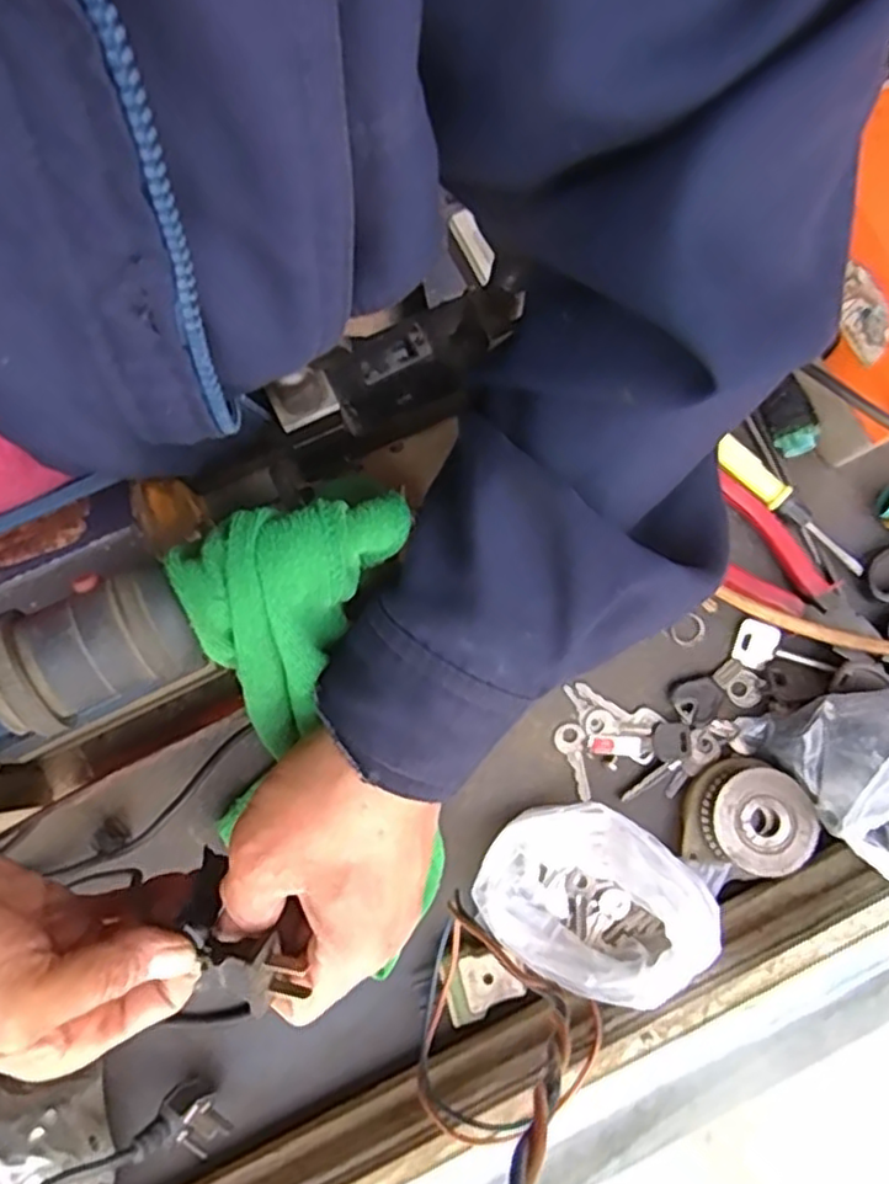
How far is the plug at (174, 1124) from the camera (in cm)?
39.9
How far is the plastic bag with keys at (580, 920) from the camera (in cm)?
41.7
